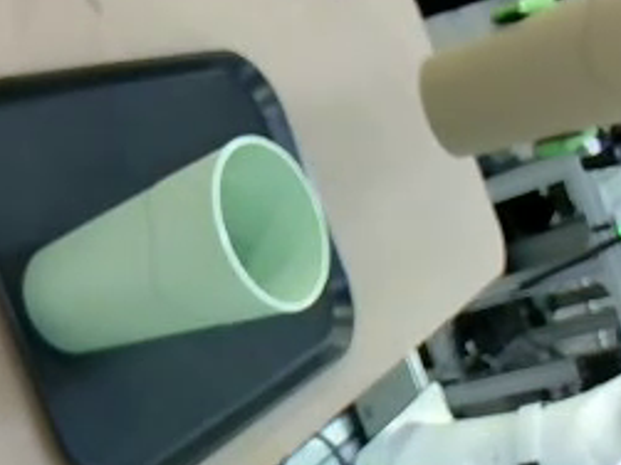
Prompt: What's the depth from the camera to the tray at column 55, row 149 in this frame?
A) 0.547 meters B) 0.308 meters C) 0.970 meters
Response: A) 0.547 meters

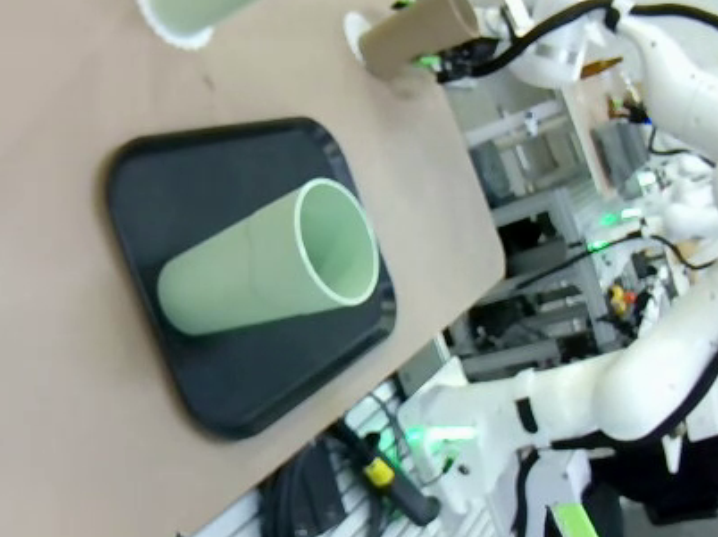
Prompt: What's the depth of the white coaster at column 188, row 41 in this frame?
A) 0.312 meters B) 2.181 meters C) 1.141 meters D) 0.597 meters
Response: D) 0.597 meters

